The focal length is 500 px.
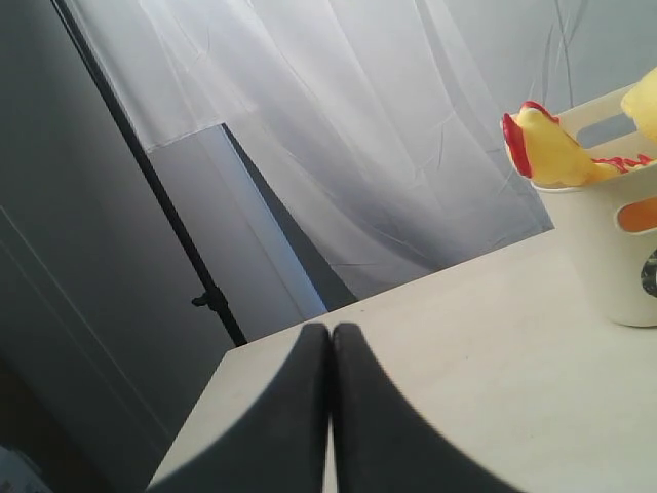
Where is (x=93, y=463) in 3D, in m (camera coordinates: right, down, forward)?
(-0.679, 0.699, 1.488)

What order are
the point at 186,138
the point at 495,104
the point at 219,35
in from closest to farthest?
1. the point at 495,104
2. the point at 219,35
3. the point at 186,138

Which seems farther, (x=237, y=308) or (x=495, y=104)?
(x=237, y=308)

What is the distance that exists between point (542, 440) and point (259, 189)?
77.1 cm

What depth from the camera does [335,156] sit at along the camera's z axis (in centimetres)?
88.1

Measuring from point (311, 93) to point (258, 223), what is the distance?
0.356m

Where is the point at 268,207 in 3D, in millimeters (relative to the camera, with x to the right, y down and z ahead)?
(-124, -33, 1068)

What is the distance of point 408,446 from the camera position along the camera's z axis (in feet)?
0.228

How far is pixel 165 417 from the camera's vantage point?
1388 millimetres

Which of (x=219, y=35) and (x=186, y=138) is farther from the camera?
(x=186, y=138)

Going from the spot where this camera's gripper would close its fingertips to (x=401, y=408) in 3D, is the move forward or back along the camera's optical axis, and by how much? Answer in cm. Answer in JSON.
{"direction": "back", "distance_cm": 3.9}

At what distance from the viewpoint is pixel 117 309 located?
1.257m

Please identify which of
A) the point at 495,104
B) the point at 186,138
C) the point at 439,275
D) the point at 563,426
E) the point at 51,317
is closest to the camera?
the point at 563,426

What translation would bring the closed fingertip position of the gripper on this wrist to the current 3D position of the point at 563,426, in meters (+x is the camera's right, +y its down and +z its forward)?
(0.176, 0.121, 0.265)

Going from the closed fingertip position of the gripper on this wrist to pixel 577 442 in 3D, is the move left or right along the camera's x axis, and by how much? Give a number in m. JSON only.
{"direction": "right", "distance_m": 0.178}

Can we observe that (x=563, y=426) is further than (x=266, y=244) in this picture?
No

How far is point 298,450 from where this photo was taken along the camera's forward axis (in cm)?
6.8

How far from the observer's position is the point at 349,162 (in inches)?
34.40

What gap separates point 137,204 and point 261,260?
29.9cm

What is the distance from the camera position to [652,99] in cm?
42.3

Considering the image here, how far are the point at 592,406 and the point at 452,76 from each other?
0.524 m

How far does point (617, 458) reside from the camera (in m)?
0.341

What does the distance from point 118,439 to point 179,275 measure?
2.025ft

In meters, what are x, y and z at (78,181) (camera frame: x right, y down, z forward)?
(-0.550, -0.094, 1.130)

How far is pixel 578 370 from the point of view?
42.8cm

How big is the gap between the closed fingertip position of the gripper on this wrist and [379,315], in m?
0.570

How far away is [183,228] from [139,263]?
364mm
